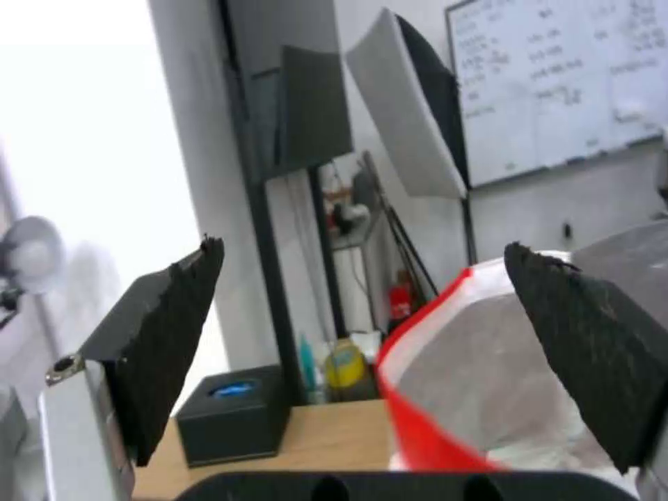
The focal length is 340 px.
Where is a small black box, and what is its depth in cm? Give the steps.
Location: (233, 419)
Endpoints: (178, 427), (290, 407)
Size in pixels = sqrt((290 - 178)**2 + (427 - 407)**2) = 114 px
Actual size ~ 22.3 cm
Distance = focal length * actual size / size in pixels = 340 * 22.3 / 114 = 66.5 cm
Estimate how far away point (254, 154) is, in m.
0.741
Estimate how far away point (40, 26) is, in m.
0.746
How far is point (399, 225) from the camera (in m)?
2.718
